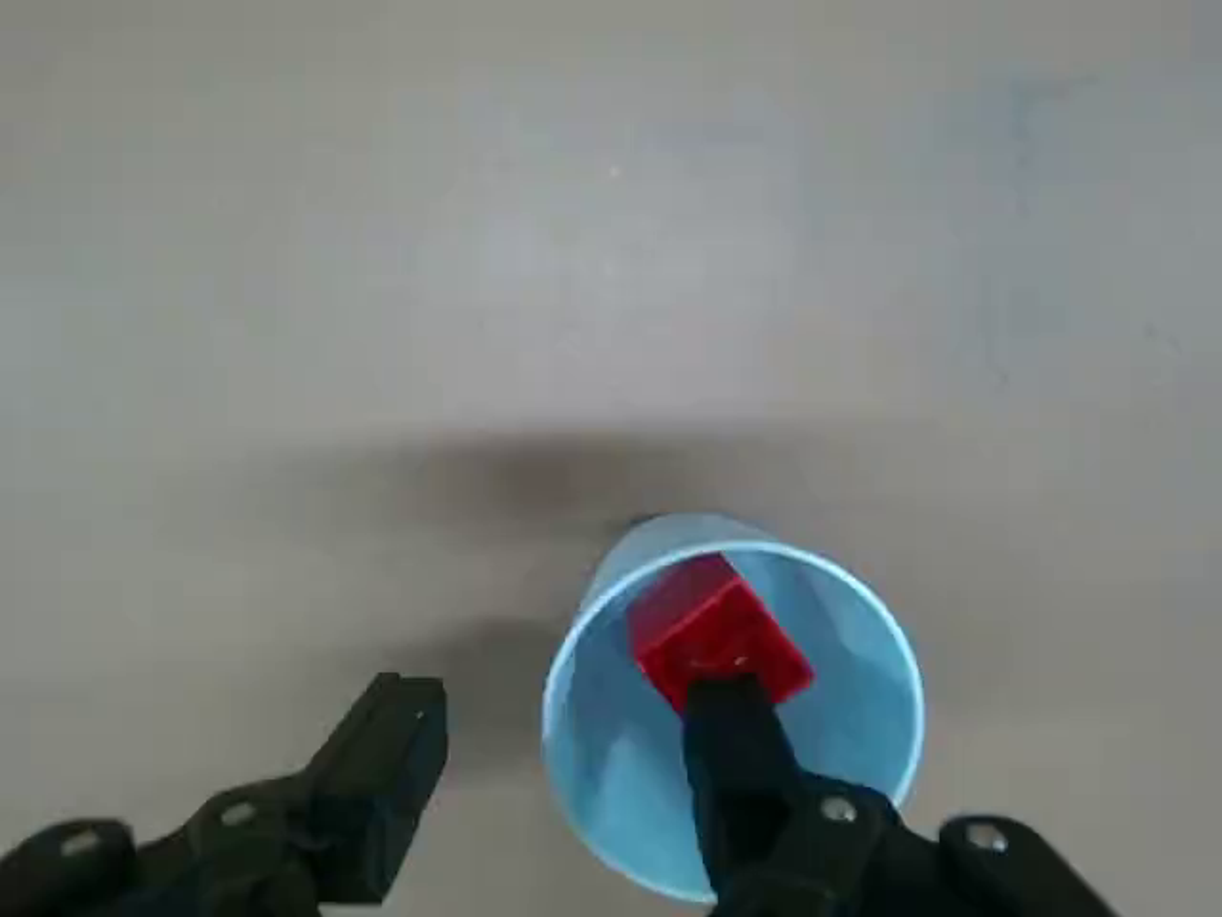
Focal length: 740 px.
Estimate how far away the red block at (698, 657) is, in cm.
17.4
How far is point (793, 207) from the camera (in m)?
0.21
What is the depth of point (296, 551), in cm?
21.8
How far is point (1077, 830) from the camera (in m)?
0.24
